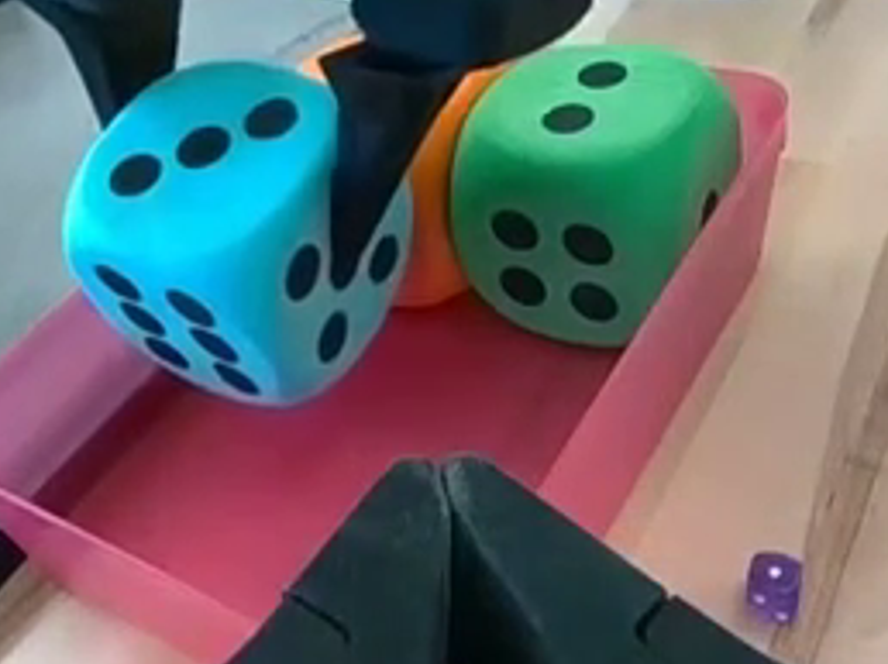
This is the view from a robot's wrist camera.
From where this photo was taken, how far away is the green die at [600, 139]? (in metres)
It's about 0.350 m away.
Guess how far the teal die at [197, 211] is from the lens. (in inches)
Its depth is about 12.1 in.
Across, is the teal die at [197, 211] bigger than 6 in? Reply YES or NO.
NO
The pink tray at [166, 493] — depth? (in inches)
That's 15.3 in.
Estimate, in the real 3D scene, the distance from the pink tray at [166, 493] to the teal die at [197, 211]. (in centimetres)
Around 12.5 cm, point to point.
